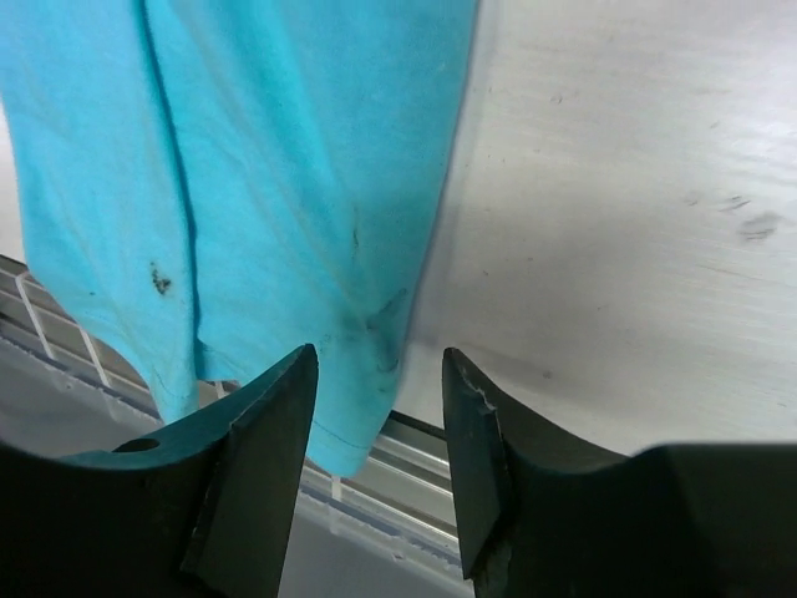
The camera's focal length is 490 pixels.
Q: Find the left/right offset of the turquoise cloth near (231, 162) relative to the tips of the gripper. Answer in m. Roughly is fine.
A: For the turquoise cloth near (231, 162): 0.05 meters to the left.
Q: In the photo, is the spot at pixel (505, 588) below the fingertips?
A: Yes.
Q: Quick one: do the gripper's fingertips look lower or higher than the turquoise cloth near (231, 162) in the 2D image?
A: The gripper's fingertips are lower in the 2D image.
